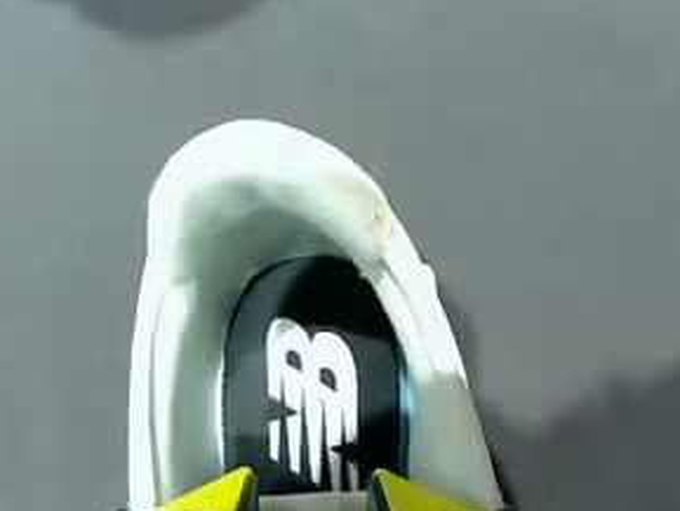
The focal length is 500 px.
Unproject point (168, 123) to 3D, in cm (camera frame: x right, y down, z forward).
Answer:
(-8.6, -6.7, 23.5)

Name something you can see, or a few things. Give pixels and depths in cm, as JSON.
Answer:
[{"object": "insole", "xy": [316, 380], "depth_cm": 14.8}]

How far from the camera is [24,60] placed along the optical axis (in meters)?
0.268

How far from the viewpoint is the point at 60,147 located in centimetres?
23.9

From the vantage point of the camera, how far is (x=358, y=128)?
0.223 metres

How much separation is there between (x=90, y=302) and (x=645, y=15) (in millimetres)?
344

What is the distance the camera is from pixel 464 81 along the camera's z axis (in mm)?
227

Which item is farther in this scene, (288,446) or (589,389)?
(589,389)

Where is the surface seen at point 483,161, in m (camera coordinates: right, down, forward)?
(0.063, -0.042, 0.213)

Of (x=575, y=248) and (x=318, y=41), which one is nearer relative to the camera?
(x=575, y=248)

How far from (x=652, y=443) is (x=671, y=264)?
8.0 centimetres

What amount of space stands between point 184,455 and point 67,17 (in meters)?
0.305

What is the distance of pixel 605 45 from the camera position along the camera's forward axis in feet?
0.751

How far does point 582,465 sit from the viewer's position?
16.9 cm

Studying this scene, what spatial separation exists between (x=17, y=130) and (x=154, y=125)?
10.0 centimetres

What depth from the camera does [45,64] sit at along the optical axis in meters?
0.262

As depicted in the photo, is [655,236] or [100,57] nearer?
[655,236]

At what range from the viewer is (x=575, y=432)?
0.570 ft
